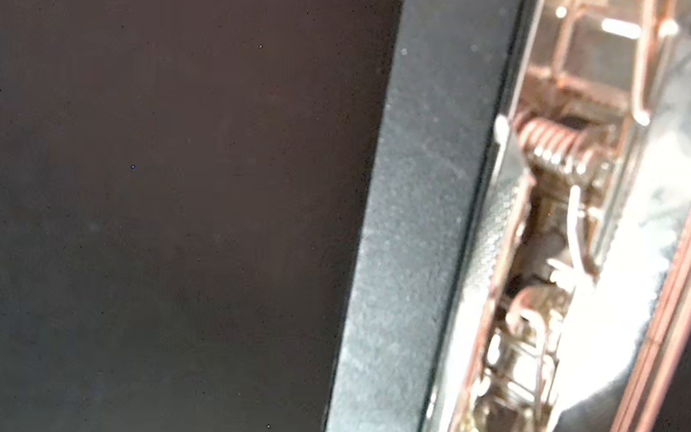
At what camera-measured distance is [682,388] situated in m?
0.077

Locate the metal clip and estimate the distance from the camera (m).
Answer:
[641, 232], 0.077 m

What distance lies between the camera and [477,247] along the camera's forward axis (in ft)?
0.308

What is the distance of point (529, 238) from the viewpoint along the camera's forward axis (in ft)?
0.291

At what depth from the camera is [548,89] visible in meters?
0.083

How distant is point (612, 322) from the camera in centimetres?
8.1

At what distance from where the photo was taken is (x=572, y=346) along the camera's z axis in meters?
0.086

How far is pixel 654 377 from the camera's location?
7.8 cm

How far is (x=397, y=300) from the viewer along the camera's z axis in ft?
0.363
